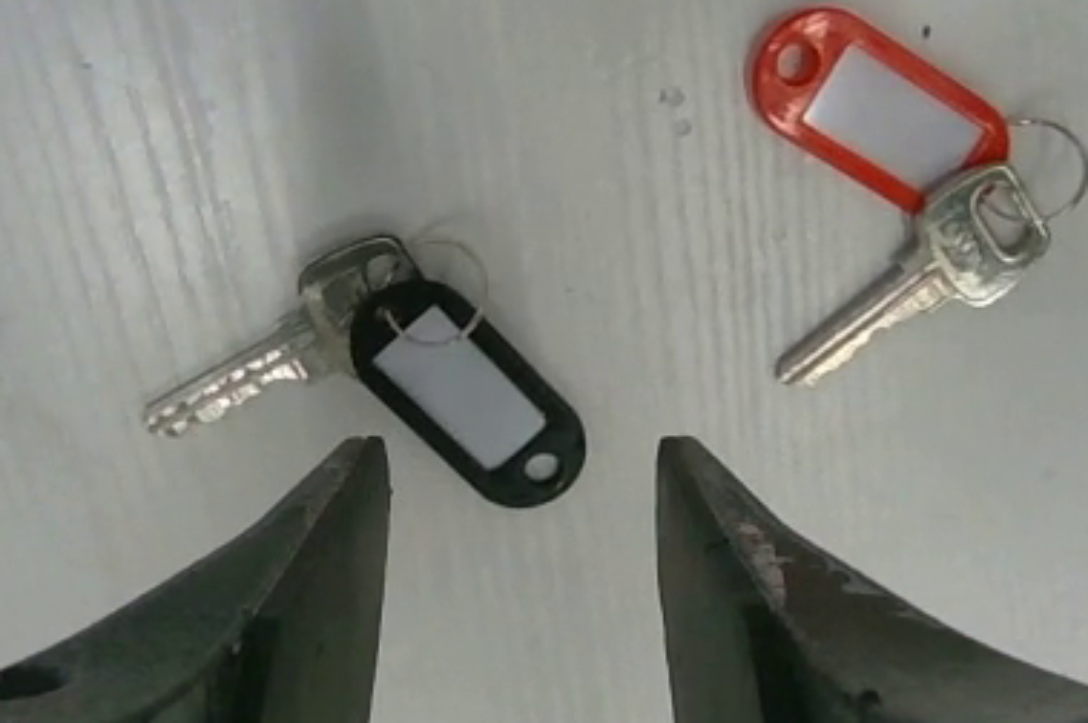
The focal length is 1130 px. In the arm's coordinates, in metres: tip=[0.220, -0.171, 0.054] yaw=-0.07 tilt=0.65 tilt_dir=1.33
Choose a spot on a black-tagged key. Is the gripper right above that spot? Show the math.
Black-tagged key: pixel (469, 391)
Spot straight below the gripper: (487, 374)
Error right in the image ≈ -0.003 m
Error up in the image ≈ -0.002 m
Image right, in the arm's axes = (cos(yaw), sin(yaw)) = (cos(-0.07), sin(-0.07)) = (0.998, -0.070)
Image up, in the arm's axes = (-sin(yaw), cos(yaw)) = (0.070, 0.998)
Move = error right × image right + error up × image up = -0.003 × (0.998, -0.070) + (-0.002) × (0.070, 0.998) = (-0.003, -0.002) m
Goal = tip + move = (0.220, -0.171) + (-0.003, -0.002) = (0.217, -0.173) m
Distance to move = √((-0.003)² + (-0.002)²) = 0.004 m
Lined up (within 0.02 m)? 0.004 < 0.02, so yes
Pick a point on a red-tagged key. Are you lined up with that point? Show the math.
Red-tagged key: pixel (839, 87)
Spot straight below the gripper: (487, 374)
Error right in the image ≈ 0.058 m
Error up in the image ≈ 0.047 m
Image right, in the arm's axes = (cos(yaw), sin(yaw)) = (cos(-0.07), sin(-0.07)) = (0.998, -0.070)
Image up, in the arm's axes = (-sin(yaw), cos(yaw)) = (0.070, 0.998)
Move = error right × image right + error up × image up = 0.058 × (0.998, -0.070) + 0.047 × (0.070, 0.998) = (0.061, 0.043) m
Goal = tip + move = (0.220, -0.171) + (0.061, 0.043) = (0.281, -0.128) m
Distance to move = √(0.061² + 0.043²) = 0.075 m
Lined up (within 0.02 m)? 0.075 ≥ 0.02, so no
